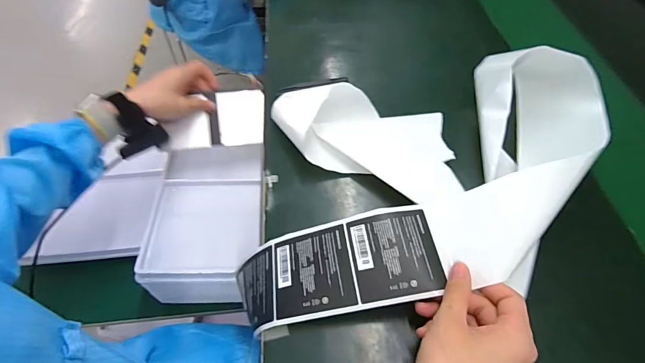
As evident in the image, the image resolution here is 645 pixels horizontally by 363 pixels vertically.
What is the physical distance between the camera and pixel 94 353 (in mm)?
287

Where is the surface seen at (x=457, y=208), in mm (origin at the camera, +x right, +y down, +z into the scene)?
(130, 26, 354)

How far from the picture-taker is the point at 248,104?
1.911 ft

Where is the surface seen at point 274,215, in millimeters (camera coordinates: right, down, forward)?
(-56, 39, 416)

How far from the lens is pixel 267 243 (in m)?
0.391

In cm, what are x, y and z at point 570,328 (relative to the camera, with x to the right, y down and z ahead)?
(22.8, 13.6, 34.2)

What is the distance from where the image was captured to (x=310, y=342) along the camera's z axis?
1.117 ft

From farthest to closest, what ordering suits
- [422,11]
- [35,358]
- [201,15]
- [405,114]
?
[201,15]
[422,11]
[405,114]
[35,358]

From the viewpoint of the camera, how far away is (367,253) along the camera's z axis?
0.345 metres

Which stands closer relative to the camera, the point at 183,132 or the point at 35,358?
the point at 35,358

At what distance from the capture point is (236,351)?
43.6 centimetres

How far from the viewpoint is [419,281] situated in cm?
32.6

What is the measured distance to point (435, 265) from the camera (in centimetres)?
33.3

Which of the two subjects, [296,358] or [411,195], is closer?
[296,358]

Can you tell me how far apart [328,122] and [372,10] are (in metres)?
0.310

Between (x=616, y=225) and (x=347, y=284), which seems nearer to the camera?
(x=347, y=284)

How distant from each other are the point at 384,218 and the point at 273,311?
0.139 meters

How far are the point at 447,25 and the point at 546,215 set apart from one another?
39.7 centimetres

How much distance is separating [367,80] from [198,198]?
331 mm

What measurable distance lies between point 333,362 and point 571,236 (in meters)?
0.273

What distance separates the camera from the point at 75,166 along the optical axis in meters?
0.424

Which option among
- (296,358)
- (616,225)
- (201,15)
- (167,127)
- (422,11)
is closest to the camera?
(296,358)

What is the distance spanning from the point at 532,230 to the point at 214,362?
35.9 cm
